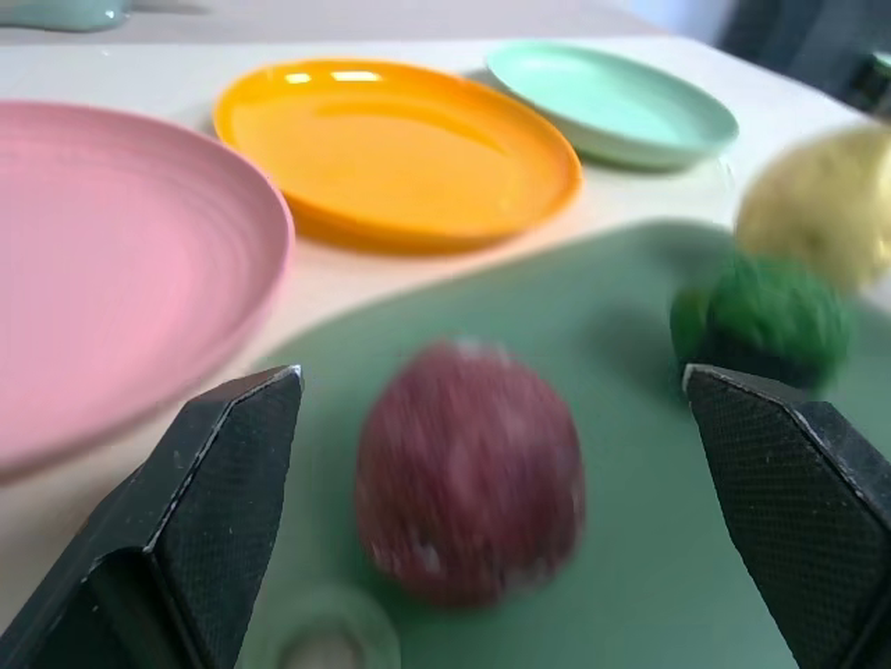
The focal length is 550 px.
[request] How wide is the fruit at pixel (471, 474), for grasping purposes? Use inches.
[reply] 2.0
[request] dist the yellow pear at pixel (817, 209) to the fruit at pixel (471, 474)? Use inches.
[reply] 8.2
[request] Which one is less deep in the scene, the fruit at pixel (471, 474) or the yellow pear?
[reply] fruit
